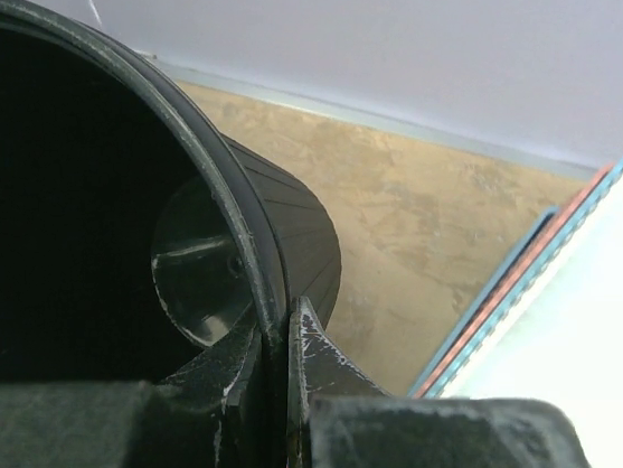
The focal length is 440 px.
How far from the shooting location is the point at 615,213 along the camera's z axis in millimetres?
355

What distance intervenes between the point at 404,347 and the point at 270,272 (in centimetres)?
39.0

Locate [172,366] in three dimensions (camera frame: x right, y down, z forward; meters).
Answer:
(-0.071, 0.068, 0.222)

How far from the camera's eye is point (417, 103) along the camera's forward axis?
55.5 centimetres

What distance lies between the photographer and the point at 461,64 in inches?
19.09

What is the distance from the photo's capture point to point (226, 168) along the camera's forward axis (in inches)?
4.50

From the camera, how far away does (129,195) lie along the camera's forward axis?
22.5cm

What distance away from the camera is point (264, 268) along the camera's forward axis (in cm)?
11.1

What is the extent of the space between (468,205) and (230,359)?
0.50 meters

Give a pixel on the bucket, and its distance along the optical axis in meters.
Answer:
[200, 275], 0.241 meters

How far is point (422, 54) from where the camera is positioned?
0.49 m

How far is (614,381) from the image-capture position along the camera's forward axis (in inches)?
13.76

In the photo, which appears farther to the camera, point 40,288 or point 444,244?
point 444,244

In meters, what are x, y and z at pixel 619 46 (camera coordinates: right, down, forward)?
(0.297, -0.181, 0.420)

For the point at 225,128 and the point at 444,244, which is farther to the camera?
the point at 225,128

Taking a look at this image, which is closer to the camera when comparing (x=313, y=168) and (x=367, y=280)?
(x=367, y=280)

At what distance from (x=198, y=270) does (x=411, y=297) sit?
1.015 ft

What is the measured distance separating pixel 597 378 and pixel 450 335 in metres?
0.15
